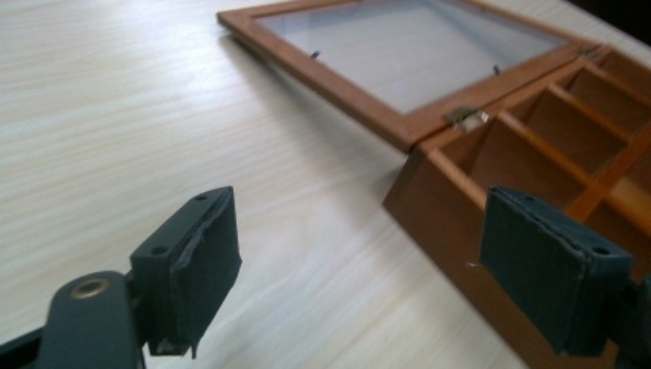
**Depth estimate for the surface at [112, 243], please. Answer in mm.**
The distance between the lens and the surface at [112, 243] is 151 mm.

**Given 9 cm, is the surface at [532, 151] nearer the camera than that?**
no

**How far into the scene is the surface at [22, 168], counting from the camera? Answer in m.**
The estimated depth of the surface at [22, 168] from the camera is 0.163 m.

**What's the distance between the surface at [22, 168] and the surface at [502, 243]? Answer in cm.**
The distance separating the surface at [22, 168] and the surface at [502, 243] is roughly 21.2 cm.

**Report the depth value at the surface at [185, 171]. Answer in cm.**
From the lens, the surface at [185, 171] is about 18.1 cm away.

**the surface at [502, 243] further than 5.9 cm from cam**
yes

